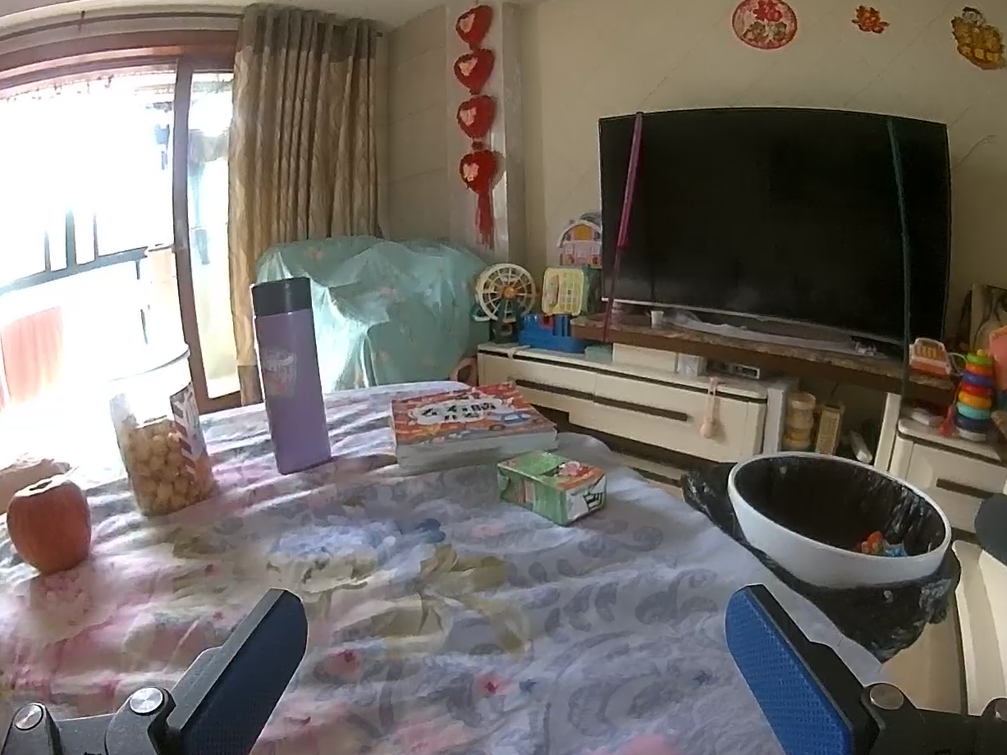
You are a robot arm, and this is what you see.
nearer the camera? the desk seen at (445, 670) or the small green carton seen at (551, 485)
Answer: the desk
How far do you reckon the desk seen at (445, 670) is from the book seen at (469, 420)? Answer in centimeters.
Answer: 31.9 centimeters
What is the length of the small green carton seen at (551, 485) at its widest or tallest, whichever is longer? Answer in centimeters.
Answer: 9.2 centimeters
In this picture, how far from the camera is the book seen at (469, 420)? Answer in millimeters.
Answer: 528 millimeters
